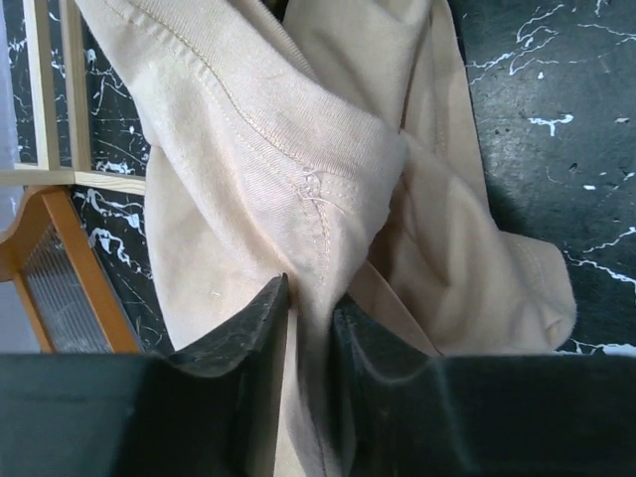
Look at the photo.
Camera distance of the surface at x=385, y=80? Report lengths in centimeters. roughly 15.6 centimeters
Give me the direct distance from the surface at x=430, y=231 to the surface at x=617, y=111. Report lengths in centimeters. roughly 8.5 centimeters
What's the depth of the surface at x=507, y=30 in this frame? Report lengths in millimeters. roughly 167 millimeters
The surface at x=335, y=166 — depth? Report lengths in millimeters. roughly 123 millimeters
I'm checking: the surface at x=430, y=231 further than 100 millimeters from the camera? yes
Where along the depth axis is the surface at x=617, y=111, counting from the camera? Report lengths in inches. roughly 5.9 inches
